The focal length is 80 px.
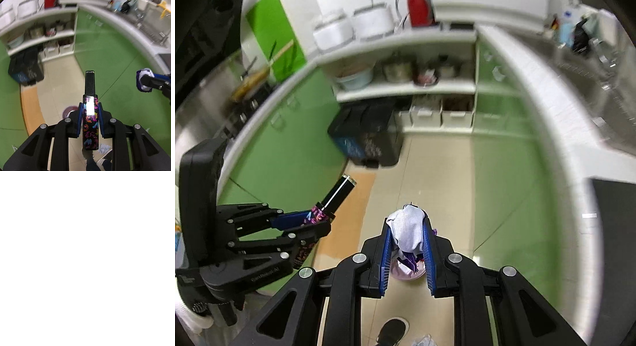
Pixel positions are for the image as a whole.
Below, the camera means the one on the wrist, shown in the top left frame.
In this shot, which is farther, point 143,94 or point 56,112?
point 56,112

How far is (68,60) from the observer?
1191mm

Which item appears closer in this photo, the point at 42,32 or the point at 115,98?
the point at 115,98

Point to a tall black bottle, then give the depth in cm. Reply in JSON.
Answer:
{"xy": [90, 118], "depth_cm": 9.7}

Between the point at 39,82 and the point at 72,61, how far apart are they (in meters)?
0.579

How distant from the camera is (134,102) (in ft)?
1.200

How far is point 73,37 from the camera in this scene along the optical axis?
1.111 metres

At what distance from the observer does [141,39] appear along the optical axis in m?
0.221

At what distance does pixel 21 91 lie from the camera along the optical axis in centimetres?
87.4

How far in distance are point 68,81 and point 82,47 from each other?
0.471 metres

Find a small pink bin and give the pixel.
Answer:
(69, 112)

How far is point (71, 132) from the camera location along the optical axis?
0.214 feet

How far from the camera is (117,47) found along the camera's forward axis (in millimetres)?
355

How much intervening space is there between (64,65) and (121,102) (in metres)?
0.941

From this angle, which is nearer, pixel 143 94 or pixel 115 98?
pixel 143 94

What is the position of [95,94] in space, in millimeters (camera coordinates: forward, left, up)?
(118, -15, -14)

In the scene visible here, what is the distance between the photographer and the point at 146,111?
0.291 meters

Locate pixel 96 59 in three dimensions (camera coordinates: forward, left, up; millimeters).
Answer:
(605, -89, 205)

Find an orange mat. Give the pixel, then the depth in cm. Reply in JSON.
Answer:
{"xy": [30, 107], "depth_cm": 80.4}

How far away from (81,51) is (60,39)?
0.518 m
